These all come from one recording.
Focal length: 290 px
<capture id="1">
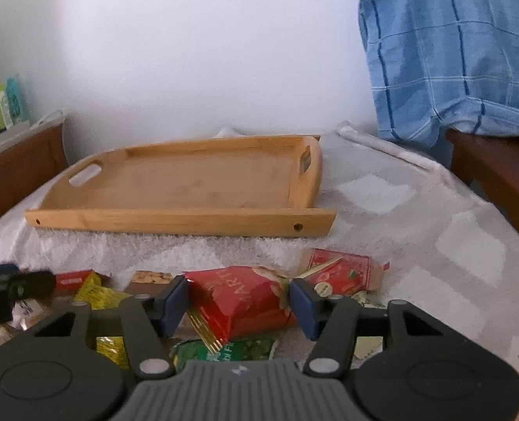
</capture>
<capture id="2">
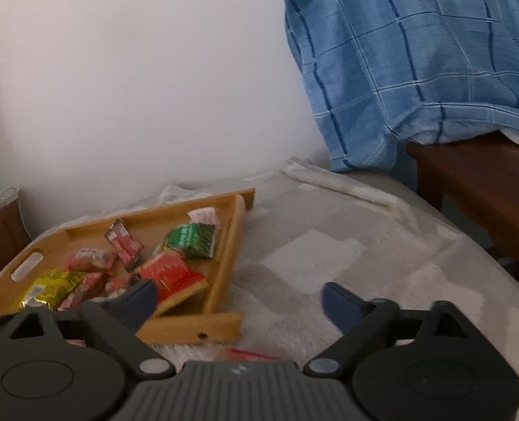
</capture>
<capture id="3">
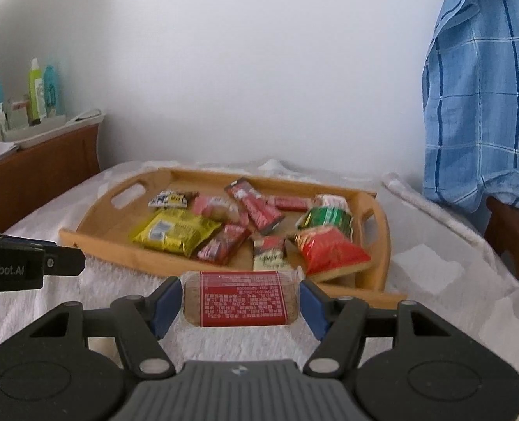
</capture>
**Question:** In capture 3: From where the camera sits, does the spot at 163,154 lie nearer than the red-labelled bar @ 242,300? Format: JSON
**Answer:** {"answer": false}

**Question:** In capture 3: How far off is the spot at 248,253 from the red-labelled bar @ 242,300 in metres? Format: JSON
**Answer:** {"answer_m": 0.170}

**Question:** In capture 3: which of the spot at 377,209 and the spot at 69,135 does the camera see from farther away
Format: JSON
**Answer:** {"answer": "spot at 69,135"}

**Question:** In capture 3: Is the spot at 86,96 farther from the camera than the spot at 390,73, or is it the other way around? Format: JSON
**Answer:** {"answer": "spot at 86,96"}

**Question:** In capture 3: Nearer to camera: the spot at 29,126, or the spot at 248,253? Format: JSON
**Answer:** {"answer": "spot at 248,253"}

